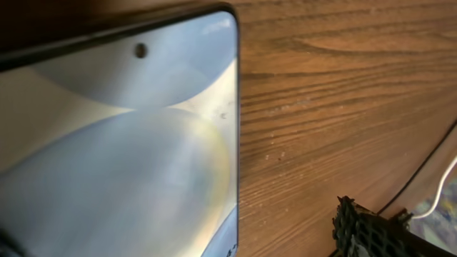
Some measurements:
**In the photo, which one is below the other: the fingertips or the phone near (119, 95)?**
The fingertips

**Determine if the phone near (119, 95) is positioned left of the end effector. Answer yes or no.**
Yes

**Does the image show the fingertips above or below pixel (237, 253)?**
Above

